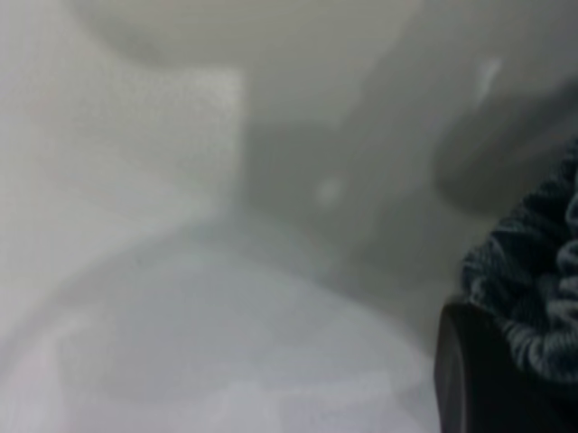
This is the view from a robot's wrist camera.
Input: How far into the scene is the point at [466, 201], counting from the camera?
Output: 5.1 inches
Input: I want to know how far the point at [256, 49] is from the camera.
Output: 4.5 inches
Input: How far from the camera would you say the point at [243, 160] is?
Output: 4.7 inches
Input: How far is the point at [326, 264] to the point at [326, 301]?
Output: 0.4 inches
